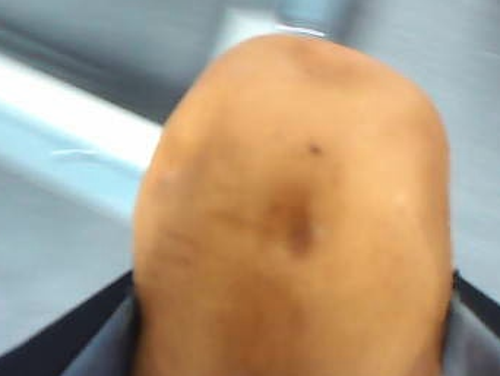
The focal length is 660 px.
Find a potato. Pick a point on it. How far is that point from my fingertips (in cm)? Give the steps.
Where the fingertips would meet: at (297, 284), depth: about 13.4 cm
Potato: at (294, 247), depth: about 10.1 cm
Forward = object depth - fingertip depth = 10.1 - 13.4 = -3.3 cm
Right of the fingertips: about 0.0 cm
Down from the fingertips: about -1.2 cm
Straight-line distance = sqrt(forward^2 + right^2 + down^2) = sqrt((-3.3)^2 + 0.0^2 + (-1.2)^2) = 3.5 cm
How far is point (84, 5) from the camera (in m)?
0.339
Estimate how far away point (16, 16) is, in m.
0.350
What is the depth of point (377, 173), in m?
0.104
